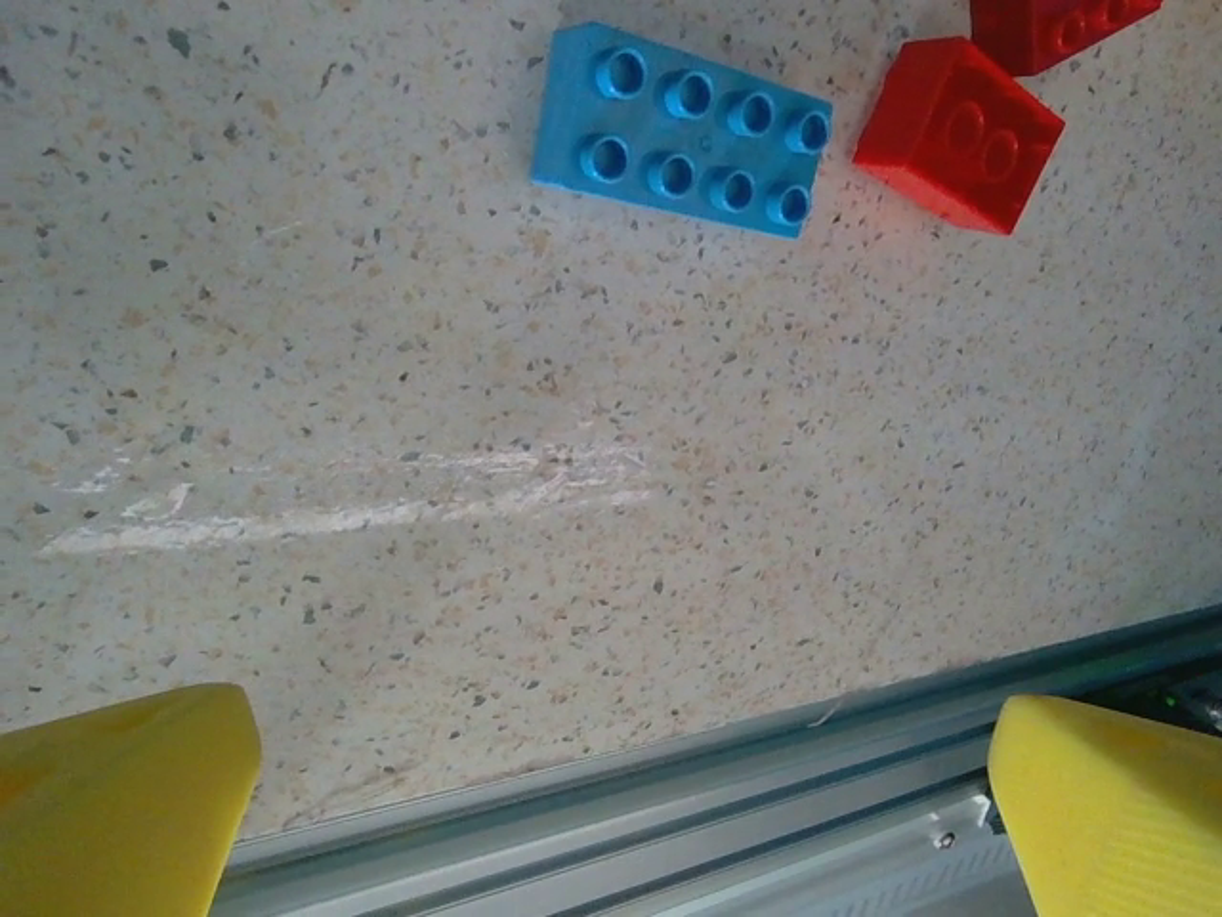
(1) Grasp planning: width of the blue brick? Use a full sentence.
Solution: Side to side, the width of the blue brick is about 3.1 centimeters.
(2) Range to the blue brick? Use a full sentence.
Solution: The image puts the blue brick at a depth of 15.7 centimeters.
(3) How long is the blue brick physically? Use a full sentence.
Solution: Measured along its longest side, the blue brick is about 6.5 centimeters.
